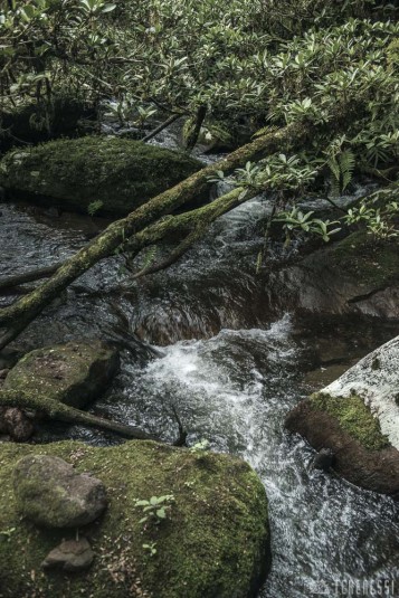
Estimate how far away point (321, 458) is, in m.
4.82
